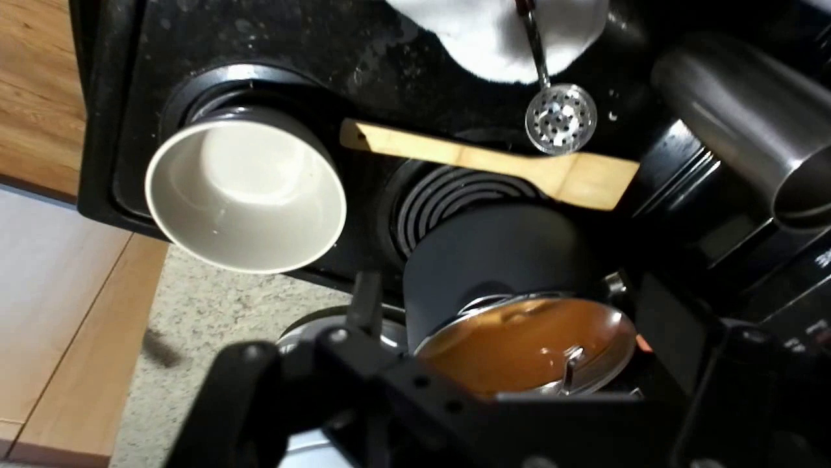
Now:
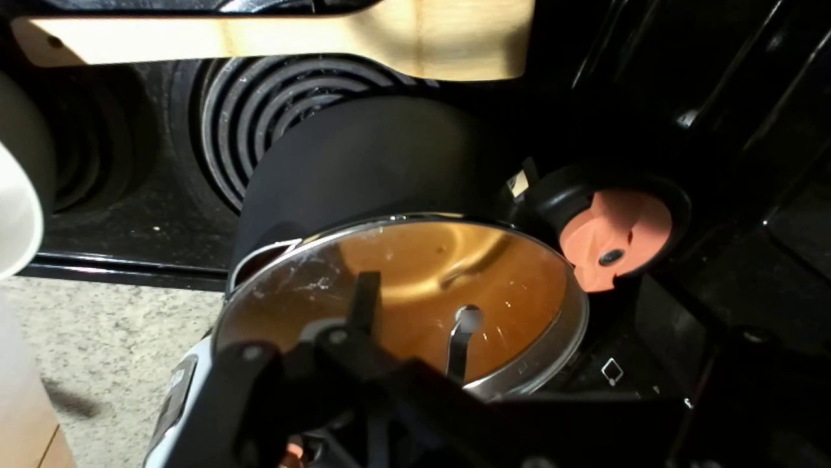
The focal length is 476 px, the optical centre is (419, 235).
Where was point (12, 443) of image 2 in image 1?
[9, 377]
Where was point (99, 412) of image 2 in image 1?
[177, 364]
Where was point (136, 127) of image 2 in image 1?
[363, 183]
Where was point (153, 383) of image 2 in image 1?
hidden
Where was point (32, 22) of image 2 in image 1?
[356, 124]
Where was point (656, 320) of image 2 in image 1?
on the gripper
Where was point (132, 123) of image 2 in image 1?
[361, 181]
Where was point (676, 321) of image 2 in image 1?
on the gripper
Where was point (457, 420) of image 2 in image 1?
on the gripper
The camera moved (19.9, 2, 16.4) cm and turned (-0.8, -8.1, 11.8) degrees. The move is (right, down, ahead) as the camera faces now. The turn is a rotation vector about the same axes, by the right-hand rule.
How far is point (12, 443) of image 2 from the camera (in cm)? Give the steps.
In image 1: (9, 377)
Lens distortion: small
Corrected for the turn = (9, 377) rotated by (0.8, 8.1, -11.8) degrees = (147, 423)
Disparity in x = 147 - 12 = 135 px
Pixels from centre = 147 - 419 = -272 px
Depth = (focal length × move right - pixels from centre × move ahead) / disparity = (476 × 19.9 - (-272) × 16.4) / 135 = (9472.4 - (-4460.8)) / 135 = 13933.2 / 135 = 103.2 cm
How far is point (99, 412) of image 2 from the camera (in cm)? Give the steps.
In image 1: (177, 364)
Lens distortion: small
Corrected for the turn = (177, 364) rotated by (0.8, 8.1, -11.8) degrees = (285, 387)
Disparity in x = 285 - 99 = 186 px
Pixels from centre = 285 - 419 = -134 px
Depth = (focal length × move right - pixels from centre × move ahead) / disparity = (476 × 19.9 - (-134) × 16.4) / 186 = (9472.4 - (-2197.6)) / 186 = 11670 / 186 = 62.7 cm
